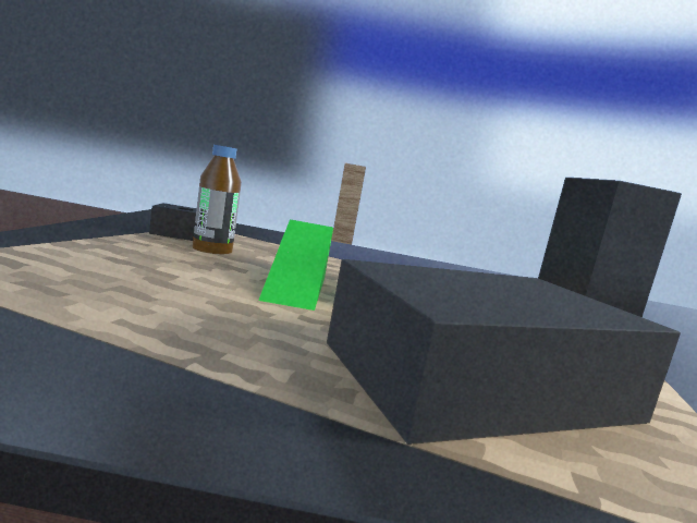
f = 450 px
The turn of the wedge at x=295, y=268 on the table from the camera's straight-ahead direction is 1°.
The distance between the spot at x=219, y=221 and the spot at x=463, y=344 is 42.9 cm.
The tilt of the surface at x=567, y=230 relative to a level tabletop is 90°.
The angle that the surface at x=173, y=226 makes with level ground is 90°.
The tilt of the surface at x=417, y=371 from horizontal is 89°.
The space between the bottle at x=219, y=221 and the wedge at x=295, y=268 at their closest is 8.8 cm.
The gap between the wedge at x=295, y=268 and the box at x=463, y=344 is 7.9 cm.
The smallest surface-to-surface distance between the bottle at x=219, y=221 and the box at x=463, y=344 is 29.3 cm.
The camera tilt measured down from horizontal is 11°.
